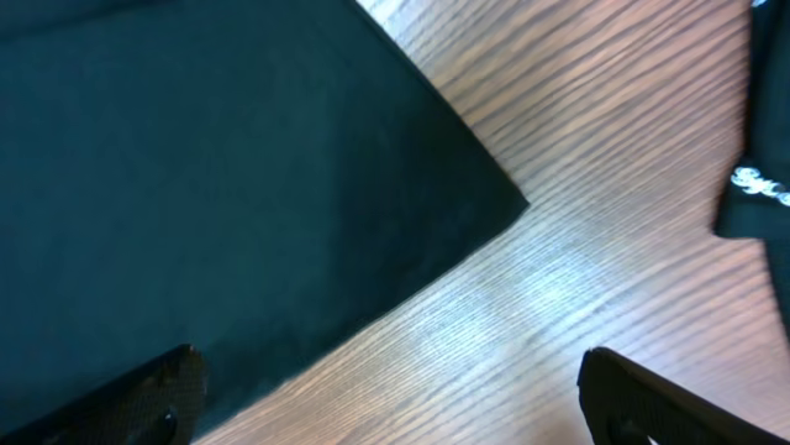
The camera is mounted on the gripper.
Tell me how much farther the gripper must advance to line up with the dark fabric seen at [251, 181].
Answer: Still 0.144 meters.
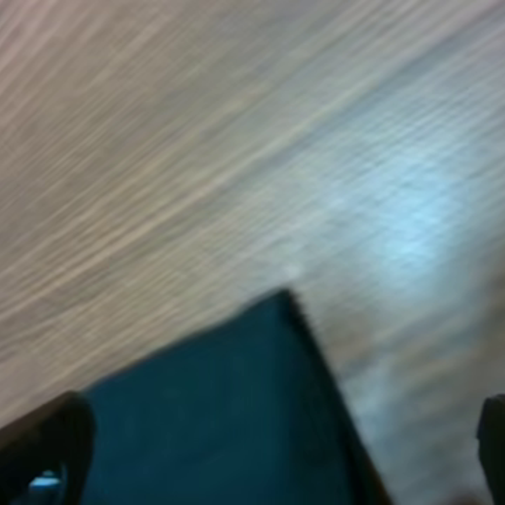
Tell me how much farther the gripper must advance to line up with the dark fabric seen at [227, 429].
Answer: Still 0.078 meters.
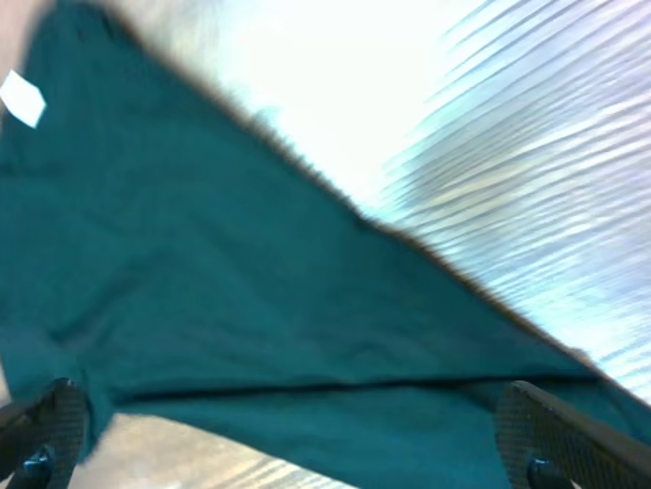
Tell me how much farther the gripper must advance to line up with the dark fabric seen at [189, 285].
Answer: Still 0.282 meters.
